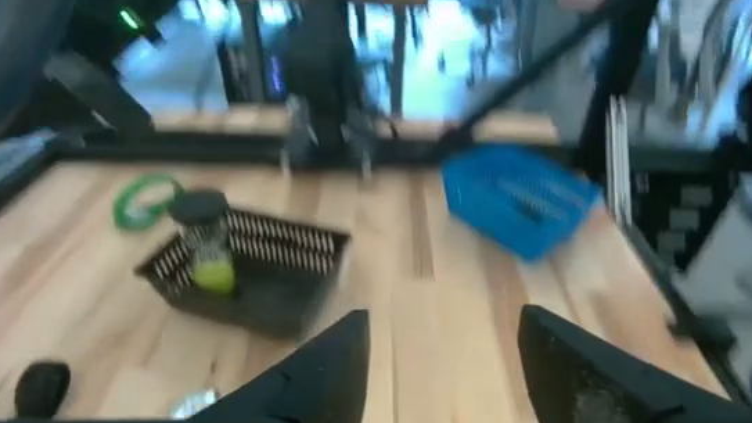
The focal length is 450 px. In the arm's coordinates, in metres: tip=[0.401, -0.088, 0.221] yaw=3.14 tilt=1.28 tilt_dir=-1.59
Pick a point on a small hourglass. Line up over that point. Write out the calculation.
Small hourglass: pixel (198, 208)
Going straight down, the gripper lands: below the picture
Offset right in the picture: about -0.175 m
Offset up in the picture: about 0.231 m
Picture right, in the arm's axes = (cos(yaw), sin(yaw)) = (cos(3.14), sin(3.14)) = (-1.000, 0.002)
Picture up, in the arm's axes = (-sin(yaw), cos(yaw)) = (-0.002, -1.000)
Move = offset right * picture right + offset up * picture up = -0.175 * (-1.000, 0.002) + 0.231 * (-0.002, -1.000) = (0.175, -0.231) m
Target = tip + move = (0.401, -0.088) + (0.175, -0.231) = (0.576, -0.319) m
Length of the move = sqrt(0.175^2 + (-0.231)^2) = 0.290 m
Lined up to begin with (within 0.02 m)? 0.290 >= 0.02, so no
